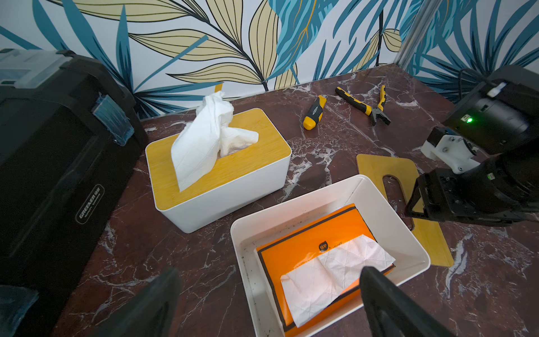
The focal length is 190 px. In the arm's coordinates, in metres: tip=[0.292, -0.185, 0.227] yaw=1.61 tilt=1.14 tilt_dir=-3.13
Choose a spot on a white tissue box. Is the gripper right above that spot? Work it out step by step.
White tissue box: at (248, 174)
Going straight down, the gripper lands at: (260, 309)
Error right in the picture ~ -0.024 m
Error up in the picture ~ 0.148 m
Picture right, in the arm's axes = (cos(yaw), sin(yaw)) = (cos(1.61), sin(1.61)) = (-0.039, 0.999)
Picture up, in the arm's axes = (-sin(yaw), cos(yaw)) = (-0.999, -0.039)
Move = error right * picture right + error up * picture up = -0.024 * (-0.039, 0.999) + 0.148 * (-0.999, -0.039) = (-0.147, -0.030) m
New position = tip + move = (0.292, -0.185) + (-0.147, -0.030) = (0.145, -0.215) m
Distance to move = sqrt((-0.147)**2 + (-0.030)**2) = 0.150 m
Lined up (within 0.02 m)? 0.150 >= 0.02, so no
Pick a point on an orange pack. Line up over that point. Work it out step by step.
Orange pack: at (281, 255)
Going straight down, the gripper lands at: (260, 309)
Error right in the picture ~ 0.023 m
Error up in the picture ~ 0.045 m
Picture right, in the arm's axes = (cos(yaw), sin(yaw)) = (cos(1.61), sin(1.61)) = (-0.039, 0.999)
Picture up, in the arm's axes = (-sin(yaw), cos(yaw)) = (-0.999, -0.039)
Move = error right * picture right + error up * picture up = 0.023 * (-0.039, 0.999) + 0.045 * (-0.999, -0.039) = (-0.046, 0.021) m
New position = tip + move = (0.292, -0.185) + (-0.046, 0.021) = (0.246, -0.164) m
Distance to move = sqrt((-0.046)**2 + 0.021**2) = 0.051 m
Lined up before moving (within 0.02 m)? 0.051 >= 0.02, so no
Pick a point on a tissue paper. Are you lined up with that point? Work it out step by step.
Tissue paper: at (315, 283)
Going straight down, the gripper lands at: (260, 309)
Error right in the picture ~ 0.060 m
Error up in the picture ~ 0.017 m
Picture right, in the arm's axes = (cos(yaw), sin(yaw)) = (cos(1.61), sin(1.61)) = (-0.039, 0.999)
Picture up, in the arm's axes = (-sin(yaw), cos(yaw)) = (-0.999, -0.039)
Move = error right * picture right + error up * picture up = 0.060 * (-0.039, 0.999) + 0.017 * (-0.999, -0.039) = (-0.019, 0.059) m
New position = tip + move = (0.292, -0.185) + (-0.019, 0.059) = (0.273, -0.126) m
Distance to move = sqrt((-0.019)**2 + 0.059**2) = 0.062 m
Lined up (within 0.02 m)? 0.062 >= 0.02, so no
